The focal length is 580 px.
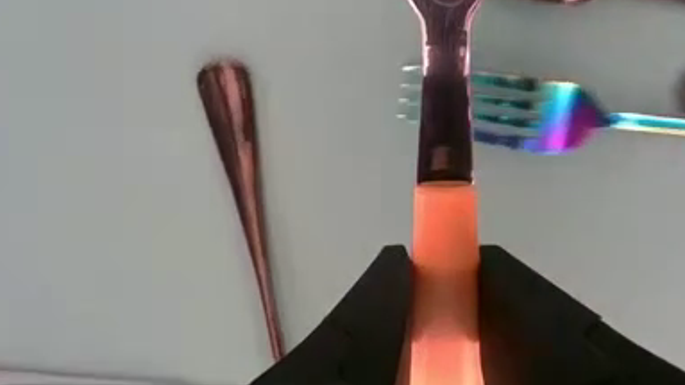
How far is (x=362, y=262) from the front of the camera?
0.228m

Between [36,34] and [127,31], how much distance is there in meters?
0.033

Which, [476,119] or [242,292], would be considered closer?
[476,119]

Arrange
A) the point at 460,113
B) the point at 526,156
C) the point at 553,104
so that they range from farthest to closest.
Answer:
the point at 526,156 → the point at 553,104 → the point at 460,113

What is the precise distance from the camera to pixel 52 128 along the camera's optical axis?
0.727 feet

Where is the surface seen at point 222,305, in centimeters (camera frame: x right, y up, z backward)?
(-4.8, -4.5, -24.0)

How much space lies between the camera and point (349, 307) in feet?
0.257

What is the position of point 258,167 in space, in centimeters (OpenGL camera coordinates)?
(-3.1, 1.0, -21.9)

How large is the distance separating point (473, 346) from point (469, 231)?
0.018 metres

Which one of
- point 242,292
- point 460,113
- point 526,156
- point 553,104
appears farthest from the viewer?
point 242,292

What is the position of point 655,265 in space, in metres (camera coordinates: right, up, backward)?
(0.122, -0.029, -0.218)

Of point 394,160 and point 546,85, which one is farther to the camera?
point 394,160

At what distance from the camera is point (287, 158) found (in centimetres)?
21.7

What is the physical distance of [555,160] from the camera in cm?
20.8

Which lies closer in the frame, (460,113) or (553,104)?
(460,113)

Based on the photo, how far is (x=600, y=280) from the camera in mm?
222

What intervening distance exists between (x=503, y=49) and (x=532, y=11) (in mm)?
16

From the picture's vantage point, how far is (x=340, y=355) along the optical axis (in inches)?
2.58

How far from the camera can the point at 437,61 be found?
0.098 metres

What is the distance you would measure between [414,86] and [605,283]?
109 millimetres

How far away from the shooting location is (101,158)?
0.224 metres

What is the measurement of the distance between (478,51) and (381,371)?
15.8cm

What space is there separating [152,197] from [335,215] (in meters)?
0.070
